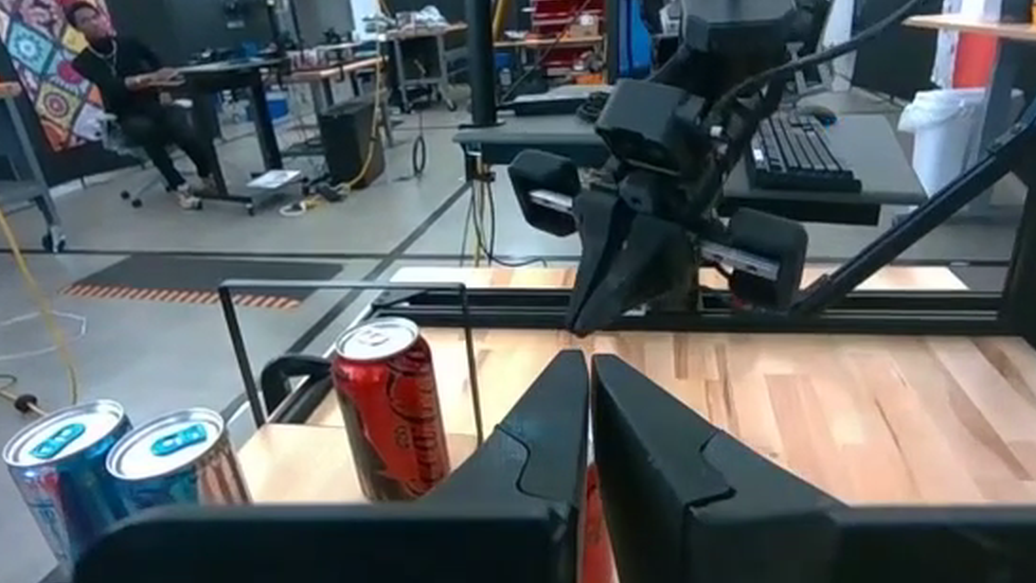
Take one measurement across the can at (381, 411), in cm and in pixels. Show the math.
Real size ≈ 6.2 cm
Endpoints: (343, 418), (438, 401)
Size in pixels = √((438 - 343)² + (418 - 401)²) = 97 px
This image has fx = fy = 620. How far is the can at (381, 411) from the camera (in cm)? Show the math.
Depth = focal length × real size / size in pixels = 620 × 6.2 / 97 = 39.6 cm
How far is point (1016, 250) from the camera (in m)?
0.618
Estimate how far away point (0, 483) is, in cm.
182.1
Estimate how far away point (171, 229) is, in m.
3.834
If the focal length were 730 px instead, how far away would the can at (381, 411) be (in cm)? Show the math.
Depth = focal length × real size / size in pixels = 730 × 6.2 / 97 = 46.7 cm
